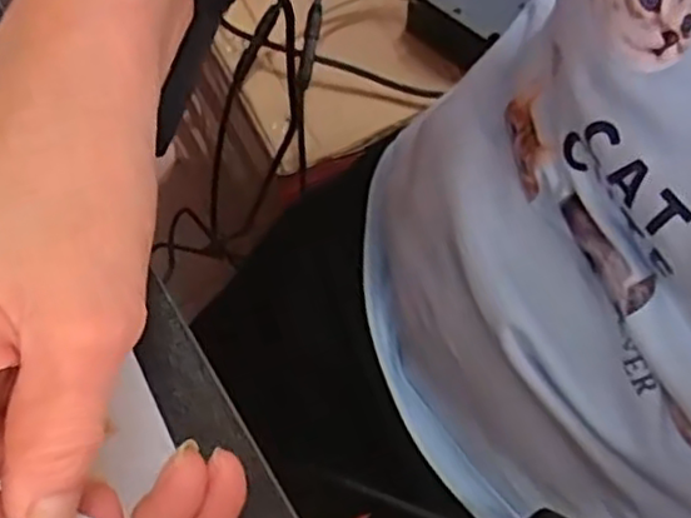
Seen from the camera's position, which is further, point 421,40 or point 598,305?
point 421,40

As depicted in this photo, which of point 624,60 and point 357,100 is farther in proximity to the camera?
point 357,100

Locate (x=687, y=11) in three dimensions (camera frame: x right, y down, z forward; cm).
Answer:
(9.4, -6.9, 24.1)

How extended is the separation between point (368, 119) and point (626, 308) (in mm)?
339

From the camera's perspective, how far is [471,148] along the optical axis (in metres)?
0.369

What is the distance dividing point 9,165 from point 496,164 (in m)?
0.237

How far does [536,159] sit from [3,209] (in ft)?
0.738

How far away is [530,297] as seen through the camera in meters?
0.337

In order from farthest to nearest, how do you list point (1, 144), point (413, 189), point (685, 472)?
point (413, 189) → point (685, 472) → point (1, 144)

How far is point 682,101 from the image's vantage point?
0.827ft

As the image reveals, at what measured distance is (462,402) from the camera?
0.378m

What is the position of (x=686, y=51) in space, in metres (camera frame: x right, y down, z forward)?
(0.096, -0.059, 0.246)

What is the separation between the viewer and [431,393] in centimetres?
39.3

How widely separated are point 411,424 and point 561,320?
0.383ft

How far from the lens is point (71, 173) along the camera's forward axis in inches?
6.82

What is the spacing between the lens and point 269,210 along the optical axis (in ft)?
1.904

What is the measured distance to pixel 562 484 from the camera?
346 millimetres

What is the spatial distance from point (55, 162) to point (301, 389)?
0.256 meters

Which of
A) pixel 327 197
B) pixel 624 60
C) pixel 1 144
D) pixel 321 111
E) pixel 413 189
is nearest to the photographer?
pixel 1 144

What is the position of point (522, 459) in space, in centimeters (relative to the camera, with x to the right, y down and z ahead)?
(7.6, 8.8, 35.9)

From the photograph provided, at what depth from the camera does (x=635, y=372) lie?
0.317 metres

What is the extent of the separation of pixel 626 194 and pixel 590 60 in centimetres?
4.5

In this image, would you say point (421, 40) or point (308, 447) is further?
point (421, 40)
